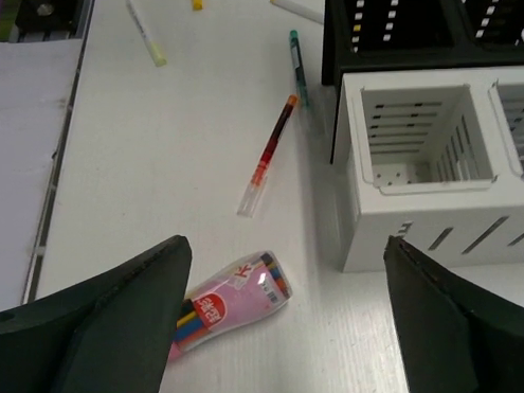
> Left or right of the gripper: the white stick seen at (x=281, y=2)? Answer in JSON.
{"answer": "left"}
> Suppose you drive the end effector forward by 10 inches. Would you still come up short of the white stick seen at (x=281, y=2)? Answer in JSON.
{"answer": true}
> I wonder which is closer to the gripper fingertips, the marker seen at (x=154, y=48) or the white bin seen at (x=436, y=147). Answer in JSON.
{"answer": "white bin"}
